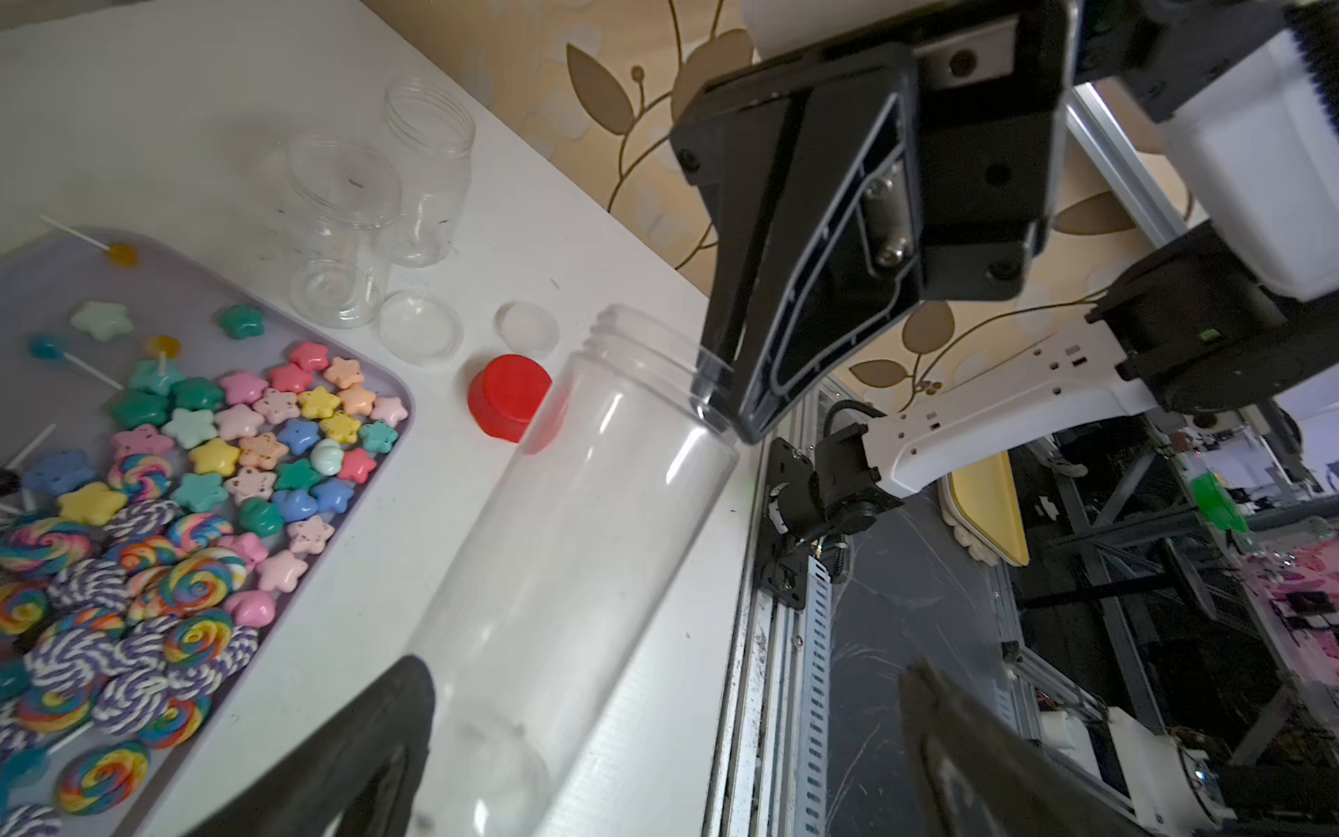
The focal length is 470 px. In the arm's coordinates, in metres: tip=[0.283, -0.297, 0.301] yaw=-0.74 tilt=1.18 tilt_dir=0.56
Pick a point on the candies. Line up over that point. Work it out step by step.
Candies: pixel (217, 471)
Where the gripper would land: (421, 748)
Gap right in the image: about -0.154 m
Gap up in the image: about 0.127 m
Image right, in the arm's axes = (cos(yaw), sin(yaw)) = (cos(-0.74), sin(-0.74)) = (0.738, -0.674)
Image up, in the arm's axes = (-sin(yaw), cos(yaw)) = (0.674, 0.738)
Move = gap right * image right + gap up * image up = -0.154 * (0.738, -0.674) + 0.127 * (0.674, 0.738) = (-0.028, 0.198) m
New position = tip + move = (0.283, -0.297) + (-0.028, 0.198) = (0.255, -0.099) m
Length of the move = sqrt((-0.028)^2 + 0.198^2) = 0.200 m
Already lined up (within 0.02 m)? 0.200 >= 0.02, so no
